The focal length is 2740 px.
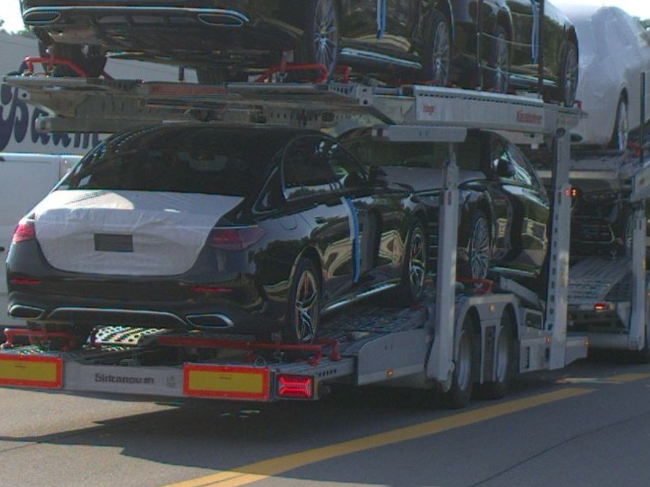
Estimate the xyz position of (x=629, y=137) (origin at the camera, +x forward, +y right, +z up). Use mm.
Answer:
(28389, 3150, 1089)

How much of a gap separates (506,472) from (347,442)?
173 cm

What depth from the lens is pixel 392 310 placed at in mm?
20472

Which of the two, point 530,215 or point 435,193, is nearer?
point 435,193

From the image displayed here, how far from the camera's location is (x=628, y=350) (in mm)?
29156

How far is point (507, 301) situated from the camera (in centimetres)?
2144

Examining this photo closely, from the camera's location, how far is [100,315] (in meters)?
18.7

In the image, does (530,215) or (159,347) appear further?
(530,215)

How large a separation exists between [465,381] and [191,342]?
2.47m

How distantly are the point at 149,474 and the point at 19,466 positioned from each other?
736 millimetres

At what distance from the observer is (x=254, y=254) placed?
55.7ft

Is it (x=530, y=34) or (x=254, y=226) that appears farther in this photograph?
(x=530, y=34)

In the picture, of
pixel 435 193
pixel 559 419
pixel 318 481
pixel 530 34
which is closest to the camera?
pixel 318 481

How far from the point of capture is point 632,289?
2764cm

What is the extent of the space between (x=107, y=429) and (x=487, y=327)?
4.27 metres

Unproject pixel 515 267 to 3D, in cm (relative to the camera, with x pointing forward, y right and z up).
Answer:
(2279, 158, -20)

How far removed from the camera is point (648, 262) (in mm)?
28916

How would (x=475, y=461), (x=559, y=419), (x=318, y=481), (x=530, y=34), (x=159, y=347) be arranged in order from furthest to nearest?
(x=530, y=34) > (x=559, y=419) > (x=159, y=347) > (x=475, y=461) > (x=318, y=481)

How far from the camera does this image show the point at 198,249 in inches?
666

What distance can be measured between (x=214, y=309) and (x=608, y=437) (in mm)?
2834

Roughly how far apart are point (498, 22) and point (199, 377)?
546 centimetres

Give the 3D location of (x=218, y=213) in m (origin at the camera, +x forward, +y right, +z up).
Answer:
(17.10, -0.66, 0.19)

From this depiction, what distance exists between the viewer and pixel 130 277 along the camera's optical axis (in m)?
17.1
